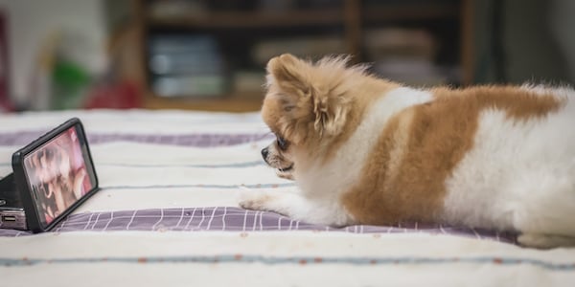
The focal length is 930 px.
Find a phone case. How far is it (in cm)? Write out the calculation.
Location: (25, 185)
Edges: (28, 228), (77, 118)
Size in pixels = sqrt((77 - 28)^2 + (228 - 118)^2) = 120 px
Physical size: about 11.4 cm
Depth = focal length * physical size / size in pixels = 930 * 11.4 / 120 = 88.3 cm
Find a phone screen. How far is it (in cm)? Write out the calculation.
Location: (58, 174)
Edges: (46, 225), (70, 127)
Size in pixels = sqrt((70 - 46)^2 + (225 - 127)^2) = 101 px
Physical size: about 10.1 cm
Depth = focal length * physical size / size in pixels = 930 * 10.1 / 101 = 93.0 cm
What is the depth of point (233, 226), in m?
0.887
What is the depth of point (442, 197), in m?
0.859
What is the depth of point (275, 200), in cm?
92.6
